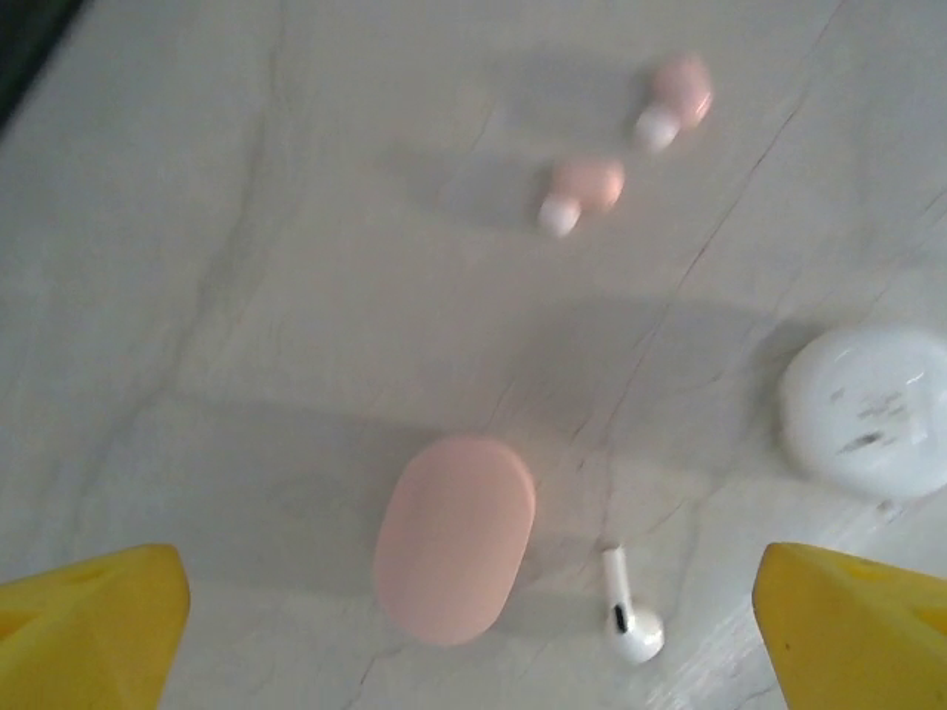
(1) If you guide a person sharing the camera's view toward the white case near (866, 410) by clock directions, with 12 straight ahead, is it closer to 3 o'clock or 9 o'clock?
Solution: 3 o'clock
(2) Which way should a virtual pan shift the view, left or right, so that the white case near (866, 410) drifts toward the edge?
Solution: left
